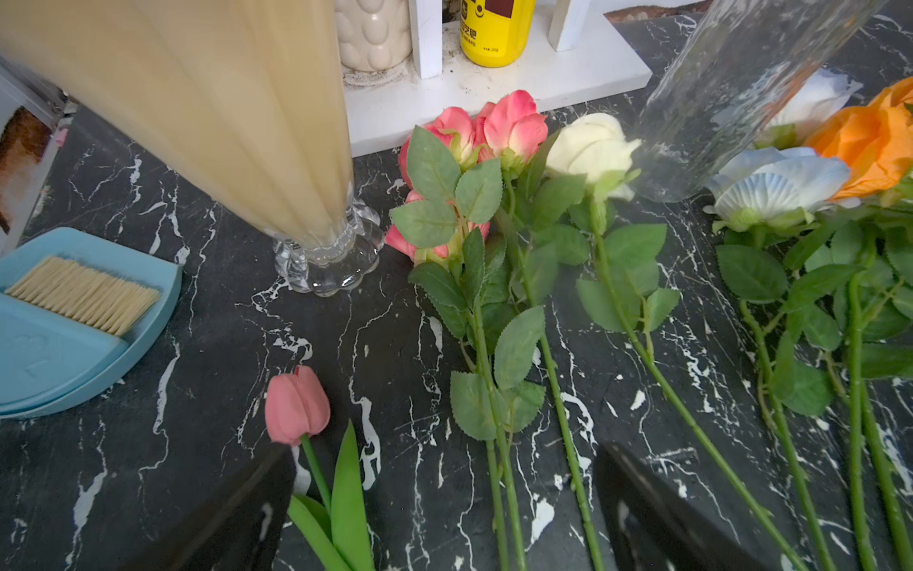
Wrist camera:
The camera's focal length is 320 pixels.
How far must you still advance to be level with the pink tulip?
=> Close to 7.8 centimetres.
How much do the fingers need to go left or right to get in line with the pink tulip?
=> It's 9.2 centimetres left.
